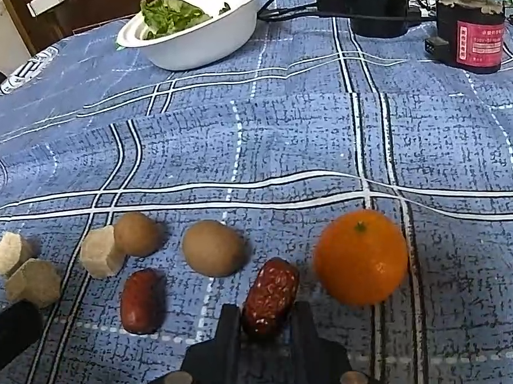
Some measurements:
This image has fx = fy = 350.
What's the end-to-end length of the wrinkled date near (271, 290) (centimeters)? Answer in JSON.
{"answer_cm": 2.9}
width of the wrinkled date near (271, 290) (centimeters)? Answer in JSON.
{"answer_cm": 1.5}
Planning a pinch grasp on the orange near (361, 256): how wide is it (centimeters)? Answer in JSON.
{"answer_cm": 3.1}
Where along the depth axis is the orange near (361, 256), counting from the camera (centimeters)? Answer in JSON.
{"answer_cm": 10.3}
